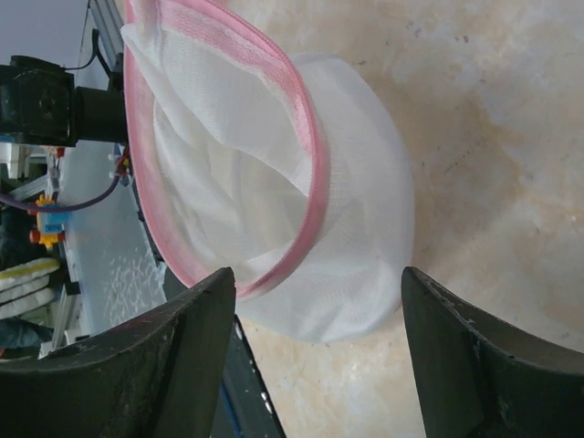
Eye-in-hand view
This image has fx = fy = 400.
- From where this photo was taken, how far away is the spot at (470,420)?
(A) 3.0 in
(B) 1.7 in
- (A) 3.0 in
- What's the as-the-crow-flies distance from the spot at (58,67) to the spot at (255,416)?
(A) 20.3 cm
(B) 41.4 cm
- (B) 41.4 cm
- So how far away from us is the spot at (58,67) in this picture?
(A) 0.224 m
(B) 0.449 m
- (B) 0.449 m
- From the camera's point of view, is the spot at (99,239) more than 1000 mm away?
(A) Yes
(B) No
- (B) No
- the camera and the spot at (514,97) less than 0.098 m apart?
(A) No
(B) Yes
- (A) No
